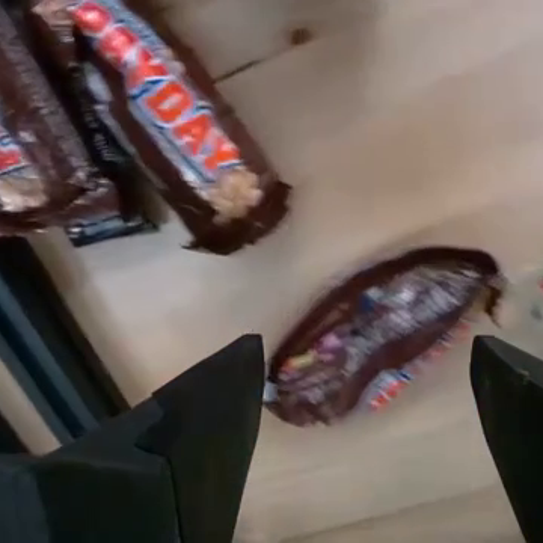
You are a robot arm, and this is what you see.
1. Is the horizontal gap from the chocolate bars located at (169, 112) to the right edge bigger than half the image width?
yes
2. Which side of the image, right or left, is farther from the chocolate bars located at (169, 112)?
right
